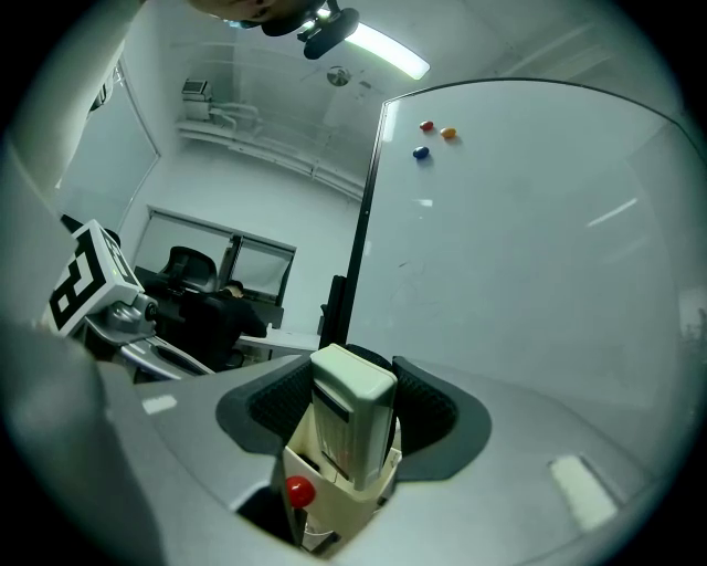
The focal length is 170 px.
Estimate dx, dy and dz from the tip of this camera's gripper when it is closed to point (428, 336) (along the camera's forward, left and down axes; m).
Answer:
(0.062, -0.089, 0.011)

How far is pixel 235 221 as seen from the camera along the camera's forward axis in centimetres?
171.7

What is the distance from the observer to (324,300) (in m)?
2.085

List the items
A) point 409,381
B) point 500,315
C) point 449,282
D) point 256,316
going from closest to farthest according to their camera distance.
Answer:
1. point 409,381
2. point 500,315
3. point 449,282
4. point 256,316

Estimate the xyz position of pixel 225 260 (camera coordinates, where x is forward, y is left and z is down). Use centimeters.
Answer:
(176.3, 158.3, -22.5)

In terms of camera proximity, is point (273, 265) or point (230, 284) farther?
point (273, 265)

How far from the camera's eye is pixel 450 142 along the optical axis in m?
0.217

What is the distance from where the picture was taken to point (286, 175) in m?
1.960

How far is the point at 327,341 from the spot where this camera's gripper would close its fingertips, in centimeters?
13.4

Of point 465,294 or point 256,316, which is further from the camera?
point 256,316

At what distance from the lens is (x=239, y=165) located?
169.4 centimetres

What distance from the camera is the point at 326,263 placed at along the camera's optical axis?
2141 mm

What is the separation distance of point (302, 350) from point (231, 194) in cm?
203.3

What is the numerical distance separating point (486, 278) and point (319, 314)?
2025 mm

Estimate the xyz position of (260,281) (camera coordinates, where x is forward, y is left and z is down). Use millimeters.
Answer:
(1983, 1207, 37)

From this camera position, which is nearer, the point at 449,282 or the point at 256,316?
the point at 449,282

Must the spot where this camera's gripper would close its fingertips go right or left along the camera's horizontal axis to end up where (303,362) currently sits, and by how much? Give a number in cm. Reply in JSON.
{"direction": "left", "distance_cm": 2.1}

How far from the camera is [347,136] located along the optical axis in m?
1.958

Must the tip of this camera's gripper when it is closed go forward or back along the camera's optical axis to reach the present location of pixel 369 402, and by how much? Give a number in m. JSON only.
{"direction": "back", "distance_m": 0.042}

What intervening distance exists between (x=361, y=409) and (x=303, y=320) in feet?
6.692

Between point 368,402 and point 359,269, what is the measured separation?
19.5cm

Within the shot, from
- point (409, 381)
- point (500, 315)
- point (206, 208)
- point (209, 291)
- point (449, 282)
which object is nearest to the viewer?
point (409, 381)

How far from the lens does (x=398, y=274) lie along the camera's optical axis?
8.28 inches

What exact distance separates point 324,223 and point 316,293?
0.933 meters

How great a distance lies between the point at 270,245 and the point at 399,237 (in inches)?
83.69

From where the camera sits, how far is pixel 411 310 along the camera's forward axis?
0.188m

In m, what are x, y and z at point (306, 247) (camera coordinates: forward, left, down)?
(2.057, 0.601, -0.401)
